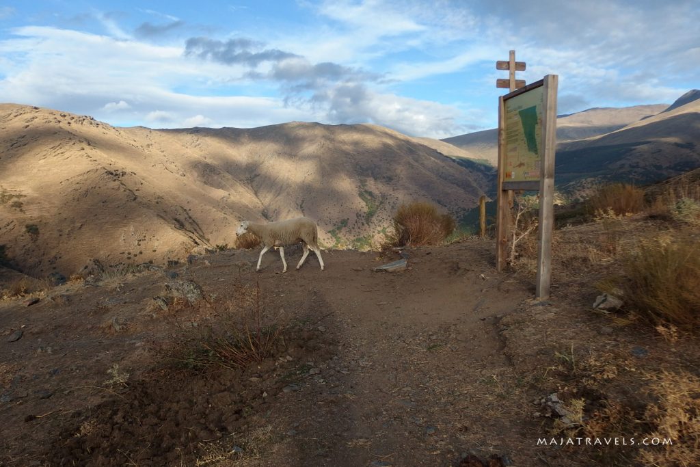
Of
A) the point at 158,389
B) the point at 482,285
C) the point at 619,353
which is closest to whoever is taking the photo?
the point at 619,353

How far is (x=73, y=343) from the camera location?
20.9ft

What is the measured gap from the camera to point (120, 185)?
31.7 meters

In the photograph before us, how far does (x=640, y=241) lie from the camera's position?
18.8 ft

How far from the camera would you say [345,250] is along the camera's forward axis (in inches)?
488

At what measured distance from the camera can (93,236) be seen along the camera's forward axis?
2625 cm

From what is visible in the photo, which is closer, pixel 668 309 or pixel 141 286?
pixel 668 309

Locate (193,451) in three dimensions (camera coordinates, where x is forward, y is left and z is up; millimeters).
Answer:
(3287, 1324, -1840)

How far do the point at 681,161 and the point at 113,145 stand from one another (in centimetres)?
7649

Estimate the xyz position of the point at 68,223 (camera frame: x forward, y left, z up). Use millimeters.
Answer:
(26781, 19341, 658)

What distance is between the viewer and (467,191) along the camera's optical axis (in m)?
60.0

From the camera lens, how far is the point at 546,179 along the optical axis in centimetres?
536

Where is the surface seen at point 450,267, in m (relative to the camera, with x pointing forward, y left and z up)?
(8.05, -2.08, -0.71)

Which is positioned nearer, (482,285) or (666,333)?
(666,333)

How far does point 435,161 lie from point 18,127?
2218 inches

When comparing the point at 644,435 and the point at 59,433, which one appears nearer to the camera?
the point at 644,435

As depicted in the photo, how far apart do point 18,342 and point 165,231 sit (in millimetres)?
22367

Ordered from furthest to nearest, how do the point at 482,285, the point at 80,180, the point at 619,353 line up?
1. the point at 80,180
2. the point at 482,285
3. the point at 619,353

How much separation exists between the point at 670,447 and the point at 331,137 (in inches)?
2687

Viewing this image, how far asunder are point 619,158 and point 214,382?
255 feet

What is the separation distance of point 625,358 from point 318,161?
194 feet

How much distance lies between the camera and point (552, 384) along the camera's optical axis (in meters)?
3.51

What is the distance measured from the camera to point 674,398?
2752 millimetres
